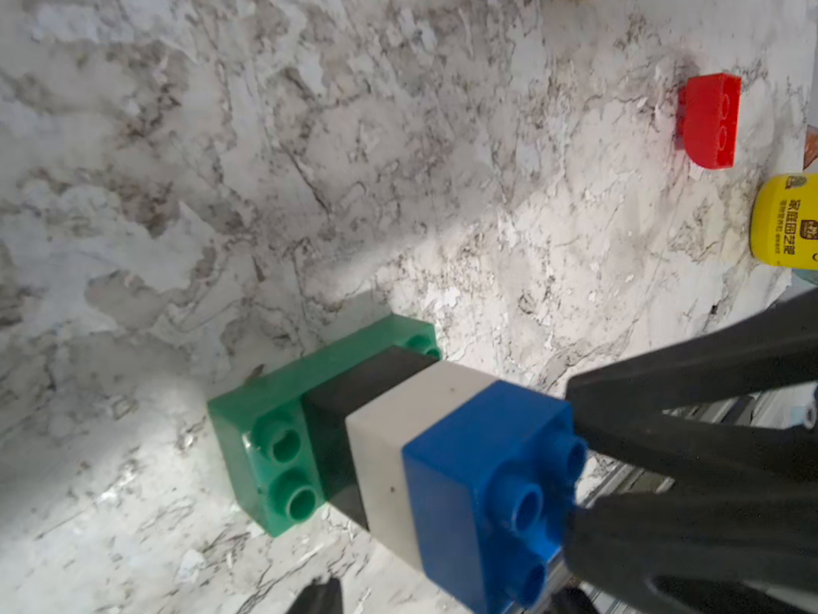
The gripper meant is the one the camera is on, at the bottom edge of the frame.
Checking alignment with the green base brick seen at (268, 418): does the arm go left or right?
left
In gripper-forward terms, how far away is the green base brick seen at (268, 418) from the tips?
1.4 inches
